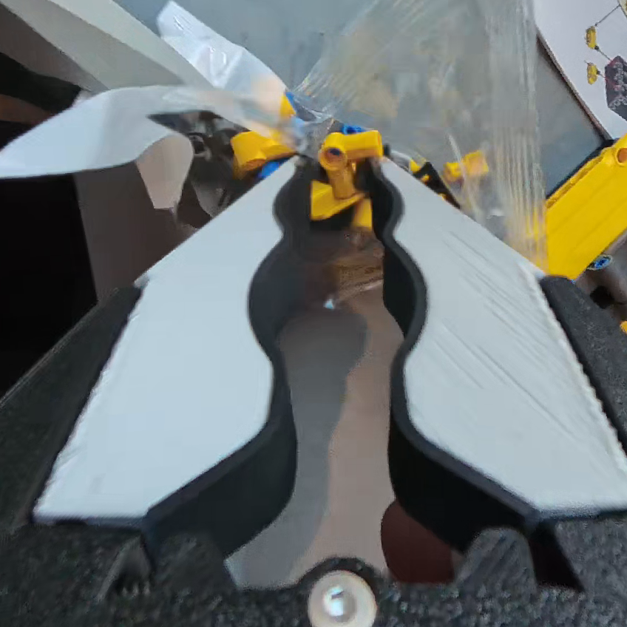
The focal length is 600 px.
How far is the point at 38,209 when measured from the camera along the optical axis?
0.316 m

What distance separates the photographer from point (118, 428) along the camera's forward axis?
76mm

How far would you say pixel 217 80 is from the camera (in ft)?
0.504

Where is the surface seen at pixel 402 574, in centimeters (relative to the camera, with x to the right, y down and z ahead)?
(3.3, 8.8, 22.5)

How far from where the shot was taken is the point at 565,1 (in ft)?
0.683

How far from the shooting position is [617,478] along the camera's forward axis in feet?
0.225

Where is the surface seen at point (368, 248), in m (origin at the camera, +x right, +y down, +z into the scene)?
(0.015, -0.019, 0.150)

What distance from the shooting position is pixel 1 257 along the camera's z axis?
32.0 centimetres

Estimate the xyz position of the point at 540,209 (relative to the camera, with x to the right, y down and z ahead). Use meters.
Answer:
(0.058, -0.028, 0.145)

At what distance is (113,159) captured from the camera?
0.123 m

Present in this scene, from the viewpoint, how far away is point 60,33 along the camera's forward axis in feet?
0.409

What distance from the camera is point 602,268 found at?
0.188 m
